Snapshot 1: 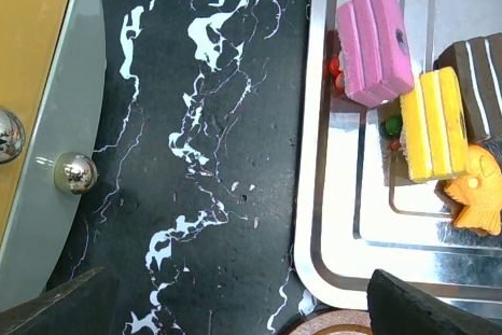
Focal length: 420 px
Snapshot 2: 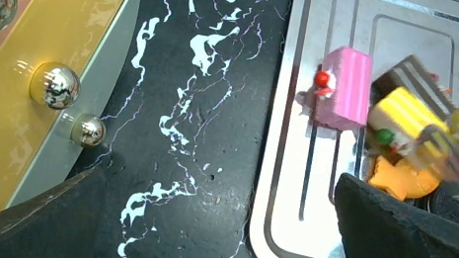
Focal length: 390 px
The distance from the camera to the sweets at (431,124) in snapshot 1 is 25.4 centimetres.
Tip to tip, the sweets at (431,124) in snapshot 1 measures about 6.6 centimetres.
